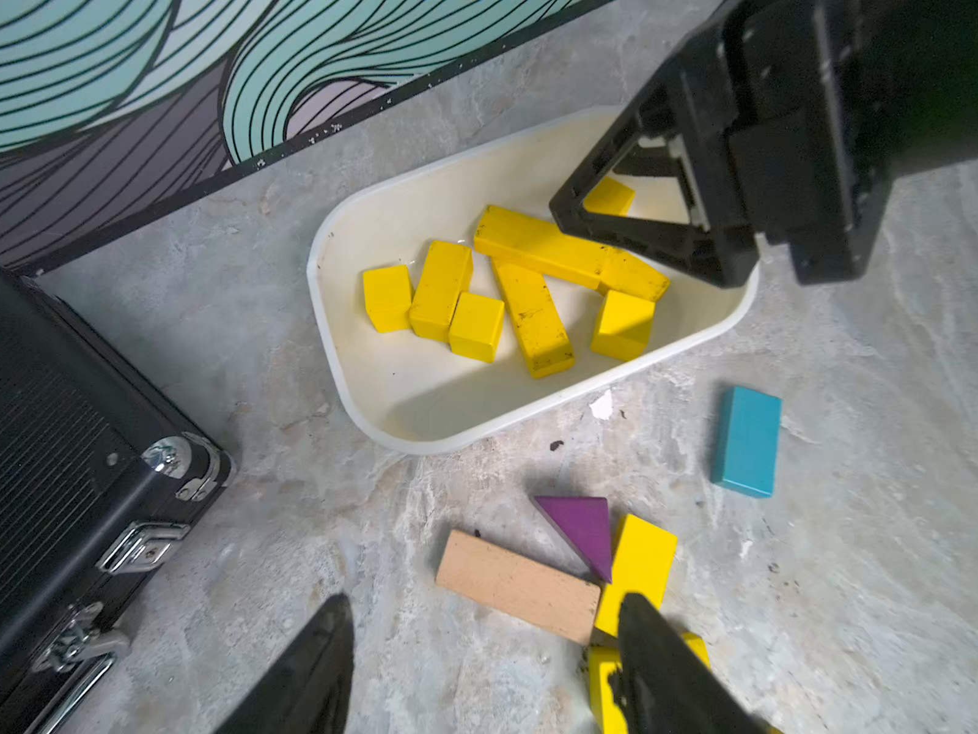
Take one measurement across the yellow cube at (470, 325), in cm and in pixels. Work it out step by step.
Real size ≈ 3.2 cm
Edge pixels: (452, 320), (501, 333)
Apparent size = √((501 - 452)² + (333 - 320)²) = 51 px
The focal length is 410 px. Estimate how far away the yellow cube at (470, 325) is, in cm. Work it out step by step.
Depth = focal length · real size / apparent size = 410 · 3.2 / 51 = 25.7 cm
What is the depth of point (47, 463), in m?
0.216
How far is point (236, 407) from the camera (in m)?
0.287
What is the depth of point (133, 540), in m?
0.209
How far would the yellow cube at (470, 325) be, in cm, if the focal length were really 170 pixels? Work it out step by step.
Depth = focal length · real size / apparent size = 170 · 3.2 / 51 = 10.7 cm
